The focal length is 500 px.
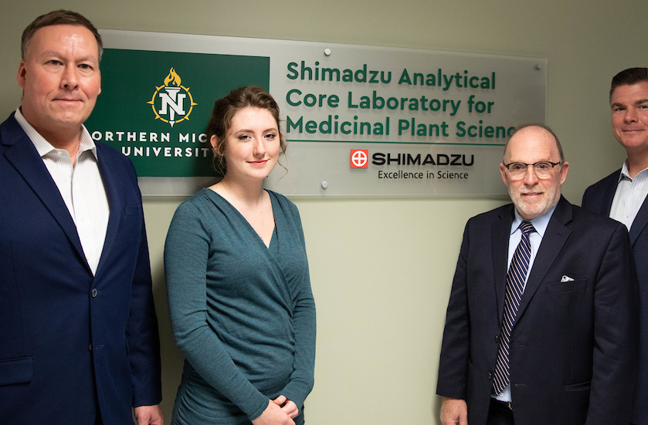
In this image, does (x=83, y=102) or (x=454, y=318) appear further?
(x=454, y=318)

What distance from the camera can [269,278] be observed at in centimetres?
158

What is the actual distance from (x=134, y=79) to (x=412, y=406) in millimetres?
1765

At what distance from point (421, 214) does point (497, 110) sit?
0.58 m

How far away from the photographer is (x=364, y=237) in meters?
2.12

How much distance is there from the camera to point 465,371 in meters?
1.92

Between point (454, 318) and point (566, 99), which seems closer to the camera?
point (454, 318)

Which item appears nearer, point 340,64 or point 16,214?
point 16,214

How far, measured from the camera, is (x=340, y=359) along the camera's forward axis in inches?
83.7

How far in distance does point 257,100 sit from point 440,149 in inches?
34.8

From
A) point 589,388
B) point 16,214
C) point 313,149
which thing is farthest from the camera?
point 313,149

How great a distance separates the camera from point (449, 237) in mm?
2203

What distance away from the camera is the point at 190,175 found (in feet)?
6.39

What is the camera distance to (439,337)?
2205 millimetres

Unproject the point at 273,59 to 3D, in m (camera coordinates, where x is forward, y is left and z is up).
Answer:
(1.99, 0.20, 0.61)

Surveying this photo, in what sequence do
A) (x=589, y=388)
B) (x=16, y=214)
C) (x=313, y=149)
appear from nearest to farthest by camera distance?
(x=16, y=214) → (x=589, y=388) → (x=313, y=149)

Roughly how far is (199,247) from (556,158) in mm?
1272

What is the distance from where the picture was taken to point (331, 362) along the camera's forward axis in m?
2.12

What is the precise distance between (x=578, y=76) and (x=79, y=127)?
2103 millimetres

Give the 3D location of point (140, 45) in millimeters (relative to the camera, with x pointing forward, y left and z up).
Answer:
(1890, 688, 626)

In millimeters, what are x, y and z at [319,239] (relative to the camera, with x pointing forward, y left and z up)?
(2085, 18, -112)

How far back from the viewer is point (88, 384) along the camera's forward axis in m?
1.38

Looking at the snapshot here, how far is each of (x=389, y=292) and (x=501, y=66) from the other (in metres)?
1.11
